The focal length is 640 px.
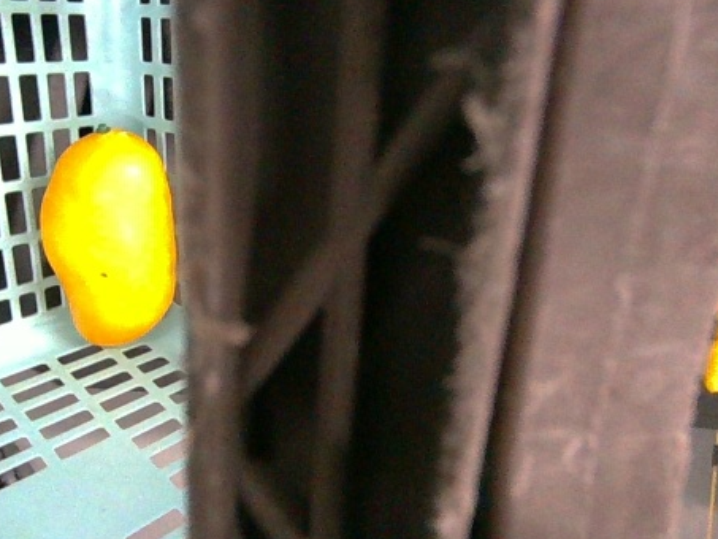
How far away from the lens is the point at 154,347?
31.4 centimetres

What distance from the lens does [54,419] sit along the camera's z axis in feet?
0.877

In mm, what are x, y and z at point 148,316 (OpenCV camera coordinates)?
(-101, 22, 295)

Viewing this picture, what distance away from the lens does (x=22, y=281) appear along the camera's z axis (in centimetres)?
29.9

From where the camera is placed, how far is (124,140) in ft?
0.899

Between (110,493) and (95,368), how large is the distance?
8.1cm

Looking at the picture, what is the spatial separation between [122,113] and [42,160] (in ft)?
0.146

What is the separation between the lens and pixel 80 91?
289 mm

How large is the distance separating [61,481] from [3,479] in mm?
23

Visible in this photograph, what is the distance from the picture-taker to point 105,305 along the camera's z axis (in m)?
0.283

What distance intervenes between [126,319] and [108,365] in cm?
3.1

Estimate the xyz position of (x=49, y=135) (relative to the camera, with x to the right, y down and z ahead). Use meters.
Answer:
(-0.143, -0.062, 0.281)

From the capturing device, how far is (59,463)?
24.7 cm

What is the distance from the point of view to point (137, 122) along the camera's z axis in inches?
11.81

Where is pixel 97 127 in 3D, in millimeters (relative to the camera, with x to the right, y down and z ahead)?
(-127, -69, 296)

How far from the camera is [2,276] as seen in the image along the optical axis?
291 millimetres

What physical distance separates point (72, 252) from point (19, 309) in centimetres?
5.4

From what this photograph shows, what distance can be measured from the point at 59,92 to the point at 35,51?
0.021 metres
